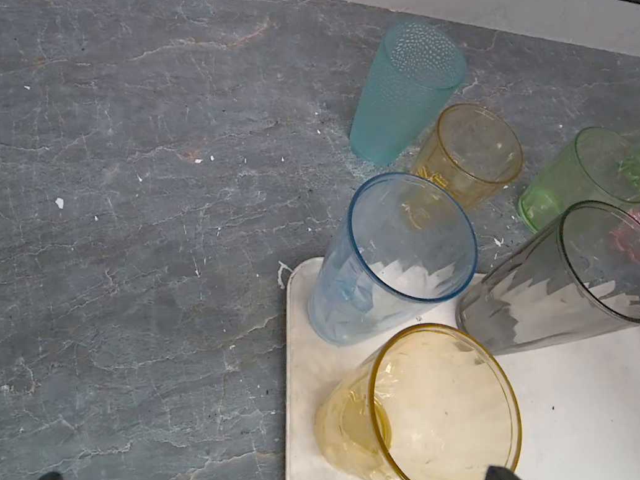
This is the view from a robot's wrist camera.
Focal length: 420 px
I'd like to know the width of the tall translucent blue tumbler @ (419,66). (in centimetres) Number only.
7.3

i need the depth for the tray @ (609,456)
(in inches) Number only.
14.6

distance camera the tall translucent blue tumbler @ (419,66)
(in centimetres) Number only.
36.6

